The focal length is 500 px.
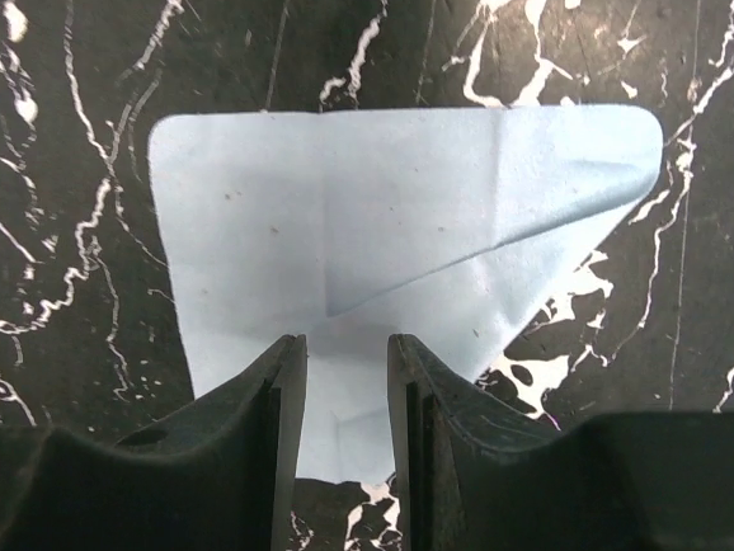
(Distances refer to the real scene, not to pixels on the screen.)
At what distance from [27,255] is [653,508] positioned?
184 millimetres

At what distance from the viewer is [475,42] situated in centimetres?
12.3

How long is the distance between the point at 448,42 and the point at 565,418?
0.125m

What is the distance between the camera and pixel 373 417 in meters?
0.177

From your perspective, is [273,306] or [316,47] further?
[273,306]

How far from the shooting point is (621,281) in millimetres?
147

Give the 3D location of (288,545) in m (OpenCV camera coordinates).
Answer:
(-0.034, 0.116, 0.212)

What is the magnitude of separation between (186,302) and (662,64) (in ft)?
0.494

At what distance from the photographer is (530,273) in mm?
147

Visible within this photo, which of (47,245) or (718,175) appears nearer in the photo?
(718,175)

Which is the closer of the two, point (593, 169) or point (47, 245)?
point (593, 169)

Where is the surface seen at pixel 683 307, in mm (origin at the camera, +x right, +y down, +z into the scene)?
(94, 10, 149)

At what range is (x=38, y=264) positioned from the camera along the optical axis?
0.531ft

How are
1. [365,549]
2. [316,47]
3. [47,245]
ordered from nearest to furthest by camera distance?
[316,47] → [47,245] → [365,549]

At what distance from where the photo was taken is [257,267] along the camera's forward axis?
0.155 m

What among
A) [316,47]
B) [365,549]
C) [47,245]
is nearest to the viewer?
[316,47]

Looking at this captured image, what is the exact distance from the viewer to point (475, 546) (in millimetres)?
68

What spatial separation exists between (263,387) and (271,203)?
64 millimetres

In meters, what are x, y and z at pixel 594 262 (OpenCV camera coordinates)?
(0.066, -0.004, 0.145)

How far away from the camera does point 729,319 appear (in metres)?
0.150

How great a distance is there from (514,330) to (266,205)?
86 millimetres

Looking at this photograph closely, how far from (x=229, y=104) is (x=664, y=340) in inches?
5.78

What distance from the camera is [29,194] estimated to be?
0.151 meters
